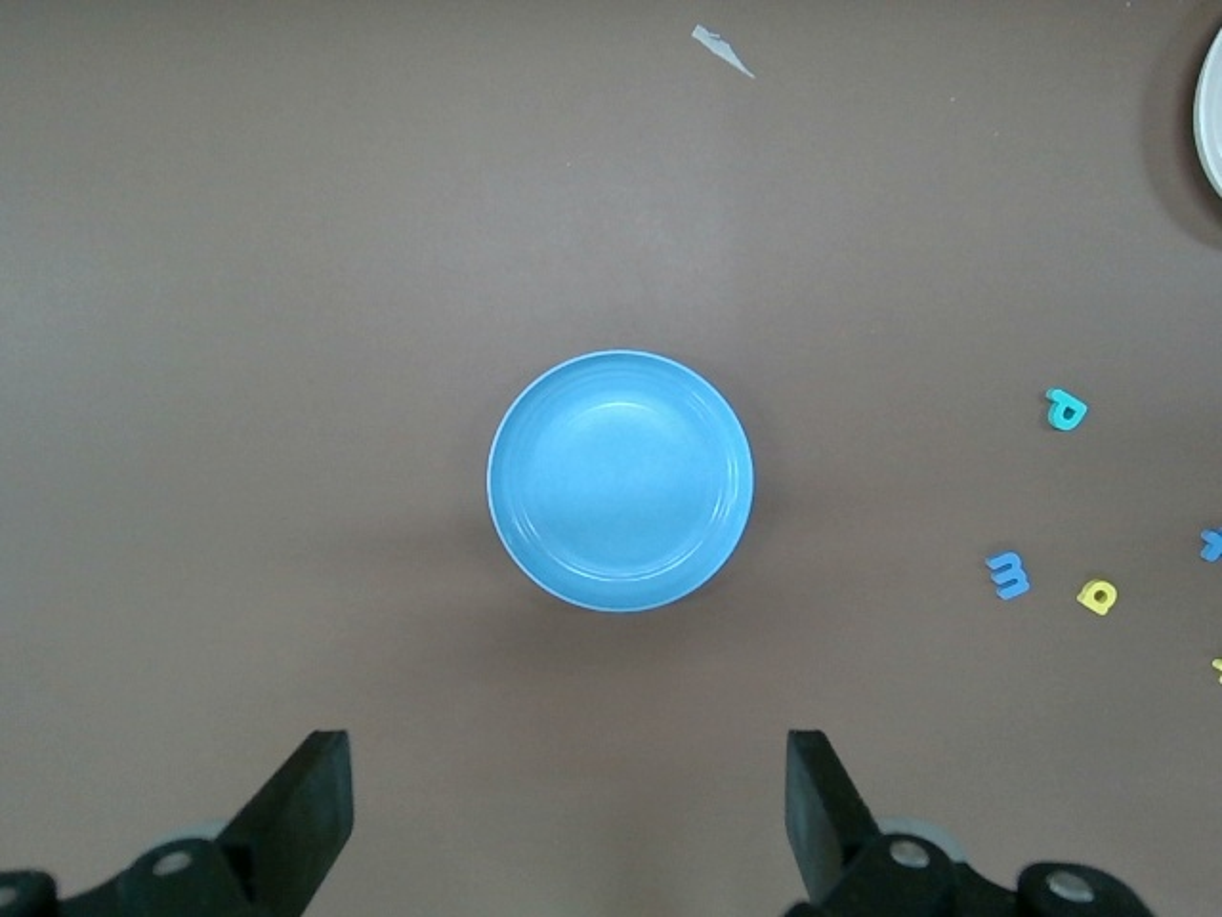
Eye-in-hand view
> How much is the width of the mid-blue plate? Tell me briefly.
Probably around 7.8 in.
> How much distance separates the camera from the mid-blue plate? Answer in a sentence.
I'd estimate 22.4 in.
